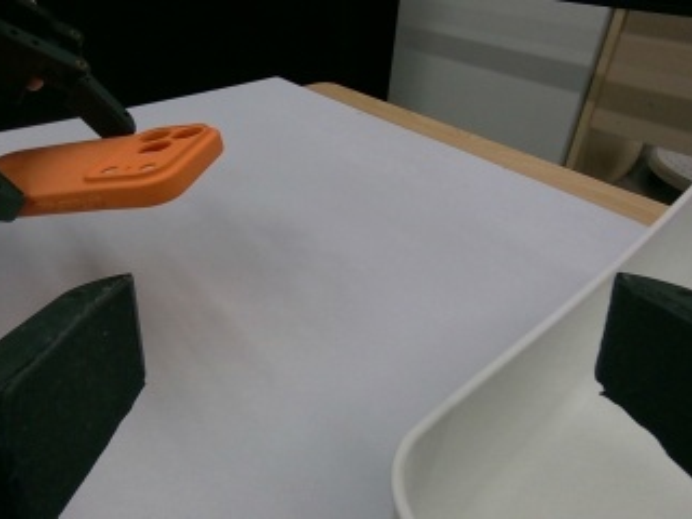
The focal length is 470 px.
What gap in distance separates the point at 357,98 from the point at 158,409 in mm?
581

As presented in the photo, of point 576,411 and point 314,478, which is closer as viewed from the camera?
point 314,478

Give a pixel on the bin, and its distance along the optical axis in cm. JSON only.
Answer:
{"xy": [561, 431], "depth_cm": 22.7}

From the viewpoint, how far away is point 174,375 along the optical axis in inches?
9.79

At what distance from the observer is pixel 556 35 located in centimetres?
135.9

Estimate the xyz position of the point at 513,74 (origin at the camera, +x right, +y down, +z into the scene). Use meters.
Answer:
(0.524, -0.581, 1.492)

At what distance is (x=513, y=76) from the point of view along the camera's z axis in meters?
1.49

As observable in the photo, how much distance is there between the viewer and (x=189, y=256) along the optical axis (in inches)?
13.28

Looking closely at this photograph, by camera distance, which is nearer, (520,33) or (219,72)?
(219,72)

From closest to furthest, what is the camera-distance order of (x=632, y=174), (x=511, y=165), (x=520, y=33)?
(x=511, y=165)
(x=520, y=33)
(x=632, y=174)

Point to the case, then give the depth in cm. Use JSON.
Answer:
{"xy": [74, 171], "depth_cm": 21.9}

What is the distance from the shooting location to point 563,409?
234 millimetres

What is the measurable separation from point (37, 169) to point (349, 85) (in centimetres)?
147.9

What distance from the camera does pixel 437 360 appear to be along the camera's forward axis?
0.27 m

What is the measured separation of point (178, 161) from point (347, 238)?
0.17 m

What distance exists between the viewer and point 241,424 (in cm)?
22.6

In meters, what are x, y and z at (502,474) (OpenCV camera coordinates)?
(0.067, 0.093, 0.205)

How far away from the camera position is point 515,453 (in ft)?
0.69

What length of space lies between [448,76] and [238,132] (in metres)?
1.32
